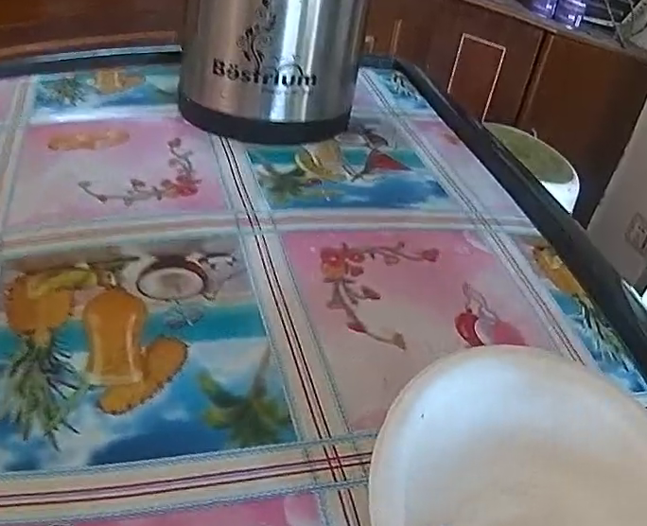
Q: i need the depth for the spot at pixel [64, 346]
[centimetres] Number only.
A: 22.5
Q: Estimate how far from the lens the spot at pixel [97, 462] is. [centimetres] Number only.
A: 18.6
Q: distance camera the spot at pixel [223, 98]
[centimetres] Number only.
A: 36.8
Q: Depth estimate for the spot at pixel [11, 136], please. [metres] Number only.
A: 0.357
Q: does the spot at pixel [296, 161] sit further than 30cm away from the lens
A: Yes
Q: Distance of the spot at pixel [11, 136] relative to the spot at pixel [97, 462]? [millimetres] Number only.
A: 271
